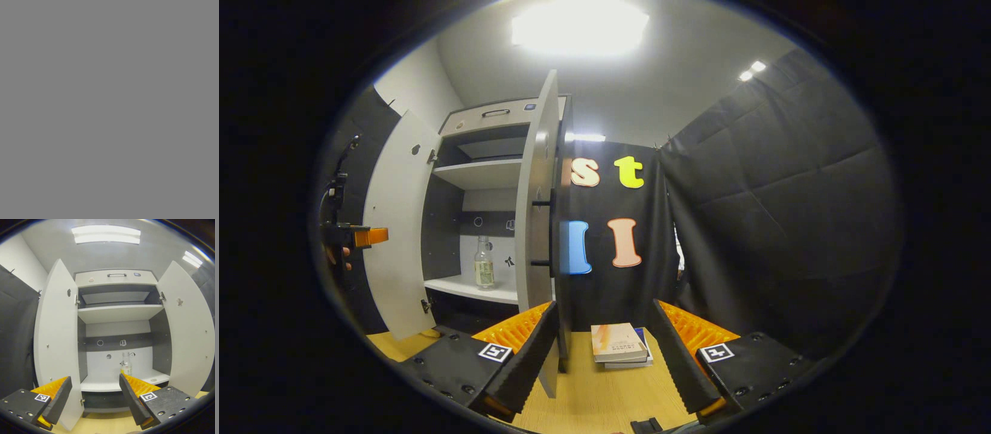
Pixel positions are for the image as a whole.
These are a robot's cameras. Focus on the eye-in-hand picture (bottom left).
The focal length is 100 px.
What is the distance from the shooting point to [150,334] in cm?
72.7

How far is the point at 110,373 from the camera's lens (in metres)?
0.64

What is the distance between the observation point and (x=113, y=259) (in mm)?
1476

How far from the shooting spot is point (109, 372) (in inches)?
25.49

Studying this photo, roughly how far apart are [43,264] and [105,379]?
2.79m

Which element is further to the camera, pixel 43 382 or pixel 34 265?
pixel 34 265

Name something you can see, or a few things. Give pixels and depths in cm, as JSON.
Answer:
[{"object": "bottle", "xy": [126, 365], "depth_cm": 46.6}]

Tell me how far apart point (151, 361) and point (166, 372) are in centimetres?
22.9

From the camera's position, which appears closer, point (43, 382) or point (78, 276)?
point (43, 382)

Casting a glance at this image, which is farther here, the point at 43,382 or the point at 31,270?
the point at 31,270

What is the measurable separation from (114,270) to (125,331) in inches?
20.24

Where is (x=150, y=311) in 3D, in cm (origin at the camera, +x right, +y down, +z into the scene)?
(28.1, -10.8, 56.3)

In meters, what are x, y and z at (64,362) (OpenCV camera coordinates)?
(-0.145, 0.142, 0.280)

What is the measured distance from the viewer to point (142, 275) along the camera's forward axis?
536 millimetres

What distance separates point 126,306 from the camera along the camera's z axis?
0.50m

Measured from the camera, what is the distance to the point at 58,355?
0.25 meters

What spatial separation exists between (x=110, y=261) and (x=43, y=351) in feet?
6.89

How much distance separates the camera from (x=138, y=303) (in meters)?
0.78
